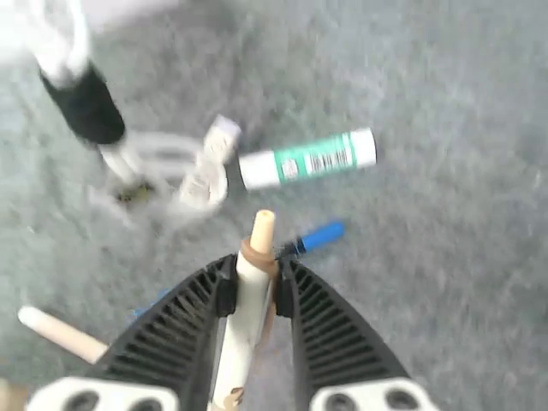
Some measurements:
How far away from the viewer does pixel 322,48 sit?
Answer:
About 27 cm.
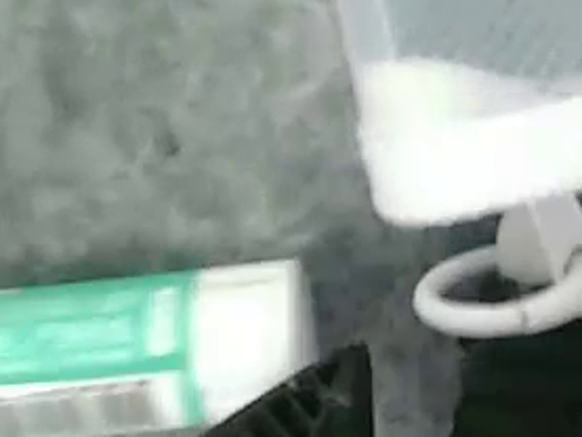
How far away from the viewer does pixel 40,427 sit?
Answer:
About 14 cm.
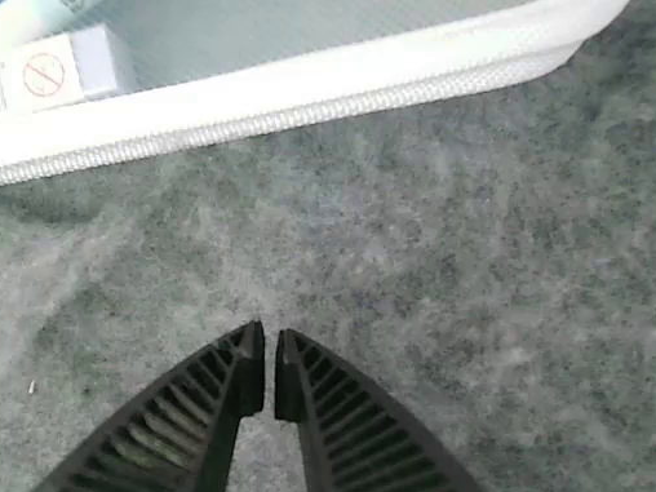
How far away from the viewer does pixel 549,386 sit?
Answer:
About 17 cm.
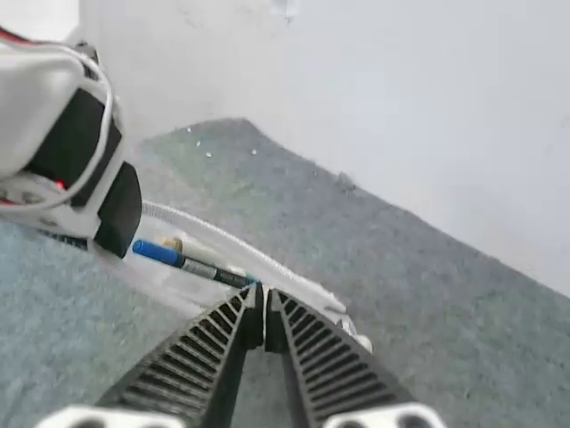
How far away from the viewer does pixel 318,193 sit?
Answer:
About 54 cm.
